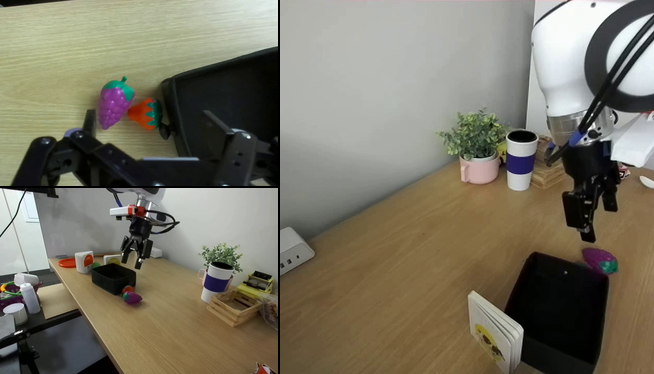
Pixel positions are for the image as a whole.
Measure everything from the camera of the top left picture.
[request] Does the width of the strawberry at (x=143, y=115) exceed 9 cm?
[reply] no
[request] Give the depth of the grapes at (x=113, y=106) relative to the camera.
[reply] Roughly 24.3 cm.
